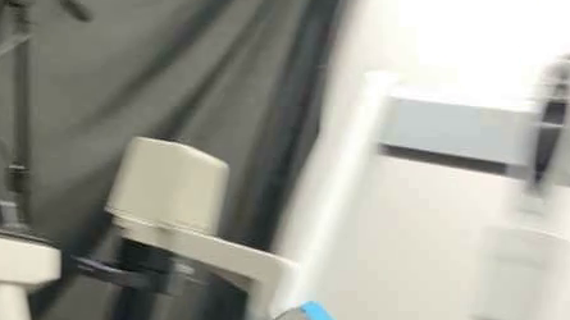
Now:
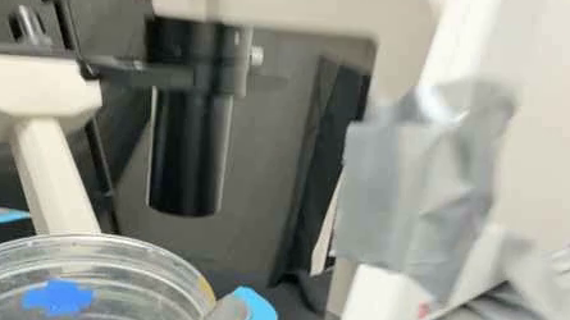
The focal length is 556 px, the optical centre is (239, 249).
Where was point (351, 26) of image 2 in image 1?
[245, 270]
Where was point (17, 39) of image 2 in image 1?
out of view
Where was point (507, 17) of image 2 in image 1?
[320, 281]
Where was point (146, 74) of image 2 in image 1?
[119, 274]
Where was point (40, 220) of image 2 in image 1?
out of view
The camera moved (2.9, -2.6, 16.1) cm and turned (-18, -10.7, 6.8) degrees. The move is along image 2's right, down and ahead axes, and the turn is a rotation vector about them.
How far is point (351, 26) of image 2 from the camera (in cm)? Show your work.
In image 1: (245, 270)
Lens distortion: small
With the camera's turn undone = (245, 270) rotated by (18, 10.7, -6.8) degrees = (345, 82)
Shift in y = 82 - 26 = 56 px
Pixels from centre = 82 - 249 = -167 px
Depth = (focal length * move down - pixels from centre * move ahead) / shift = (556 * (-2.6) - (-167) * 16.1) / 56 = (-1445.6 - (-2688.7)) / 56 = 1243.1 / 56 = 22.2 cm
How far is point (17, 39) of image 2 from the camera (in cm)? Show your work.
In image 1: out of view, so can't triangulate
Estimated depth: about 53.3 cm
